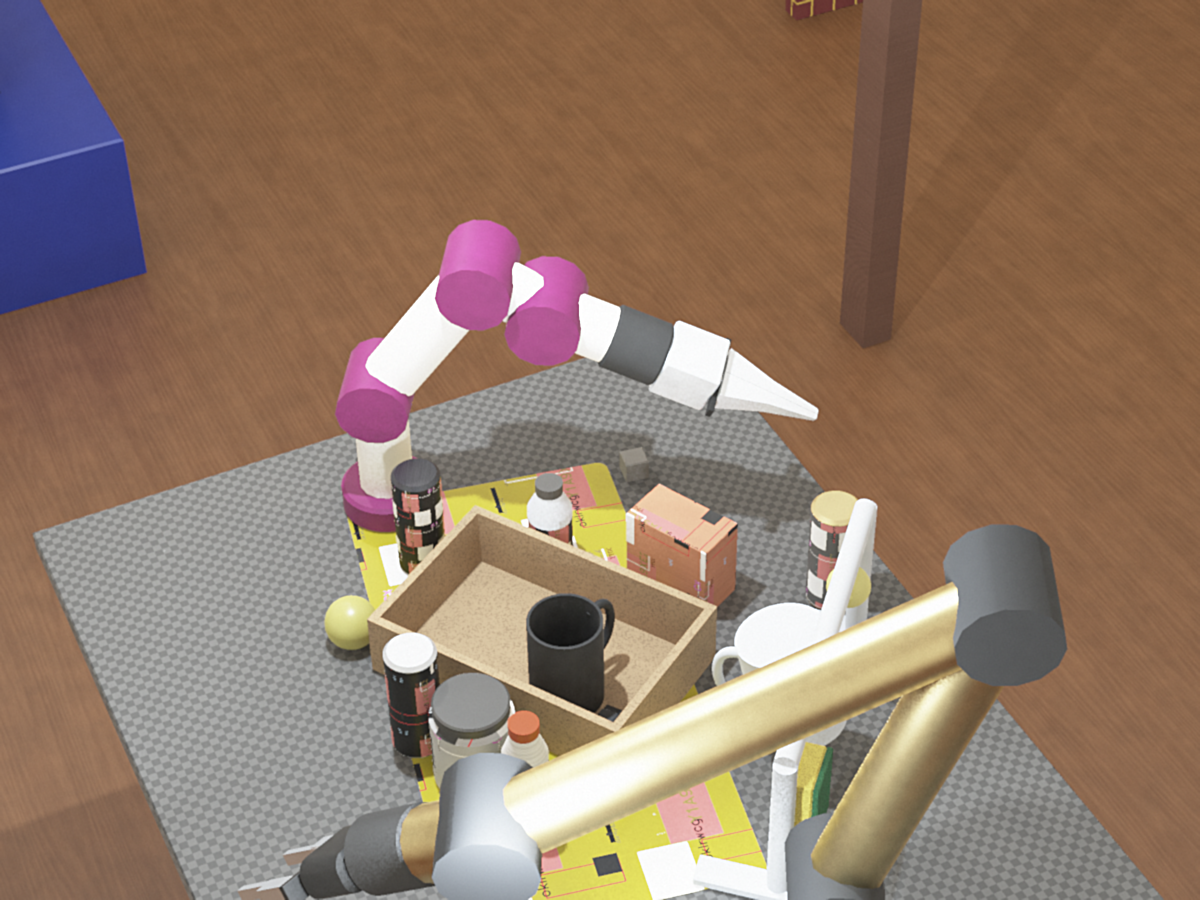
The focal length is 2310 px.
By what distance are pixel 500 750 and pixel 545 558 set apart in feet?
0.954

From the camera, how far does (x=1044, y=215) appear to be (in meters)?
4.141

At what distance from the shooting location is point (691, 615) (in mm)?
2395

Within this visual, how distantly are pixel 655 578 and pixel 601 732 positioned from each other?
263mm

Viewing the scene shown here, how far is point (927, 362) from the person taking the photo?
3.835 m

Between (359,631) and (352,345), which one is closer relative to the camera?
(359,631)

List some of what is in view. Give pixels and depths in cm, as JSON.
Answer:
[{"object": "jar", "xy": [467, 719], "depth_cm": 222.3}, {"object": "mug", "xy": [569, 648], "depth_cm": 228.7}]

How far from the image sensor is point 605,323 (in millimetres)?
2397

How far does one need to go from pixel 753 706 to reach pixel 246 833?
701 mm

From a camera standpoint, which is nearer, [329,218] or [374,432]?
[374,432]

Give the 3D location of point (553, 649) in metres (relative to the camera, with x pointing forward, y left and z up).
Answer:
(2.289, 0.046, -0.198)

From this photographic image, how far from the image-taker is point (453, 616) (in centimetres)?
247.4

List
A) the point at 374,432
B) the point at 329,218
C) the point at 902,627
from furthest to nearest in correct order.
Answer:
the point at 329,218 → the point at 374,432 → the point at 902,627

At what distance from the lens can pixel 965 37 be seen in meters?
4.592

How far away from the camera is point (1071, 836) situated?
2.247 metres

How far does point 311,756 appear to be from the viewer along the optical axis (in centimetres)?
233.4

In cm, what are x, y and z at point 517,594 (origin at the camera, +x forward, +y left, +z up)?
(249.8, 8.9, -15.6)

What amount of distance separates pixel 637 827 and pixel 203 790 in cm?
43.5
